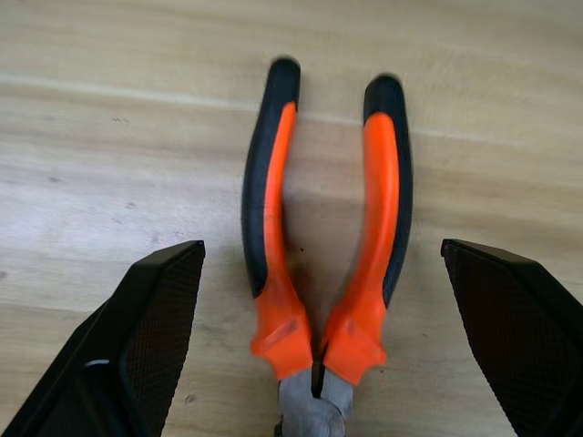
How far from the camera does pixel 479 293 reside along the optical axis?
0.276 feet

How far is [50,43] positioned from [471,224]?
175mm

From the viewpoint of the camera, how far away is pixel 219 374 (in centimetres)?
12.0

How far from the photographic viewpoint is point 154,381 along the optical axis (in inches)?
2.65

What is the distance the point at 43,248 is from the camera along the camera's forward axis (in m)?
0.122

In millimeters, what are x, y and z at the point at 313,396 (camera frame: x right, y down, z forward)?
(8, 53, 106)

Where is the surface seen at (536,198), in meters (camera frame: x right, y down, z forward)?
(0.099, -0.008, 0.141)

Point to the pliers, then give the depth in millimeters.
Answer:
[367, 276], 112 millimeters

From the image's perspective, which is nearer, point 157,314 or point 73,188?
point 157,314

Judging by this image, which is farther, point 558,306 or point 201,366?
point 201,366

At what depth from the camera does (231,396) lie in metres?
0.120

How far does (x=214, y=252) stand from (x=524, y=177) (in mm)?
125

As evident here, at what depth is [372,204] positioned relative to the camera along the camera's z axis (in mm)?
127

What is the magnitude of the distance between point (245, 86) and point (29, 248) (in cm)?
9.6

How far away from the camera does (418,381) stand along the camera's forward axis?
0.410 feet

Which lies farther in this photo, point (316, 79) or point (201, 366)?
point (316, 79)

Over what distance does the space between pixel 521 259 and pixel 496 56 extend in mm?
115

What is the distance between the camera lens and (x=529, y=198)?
141mm
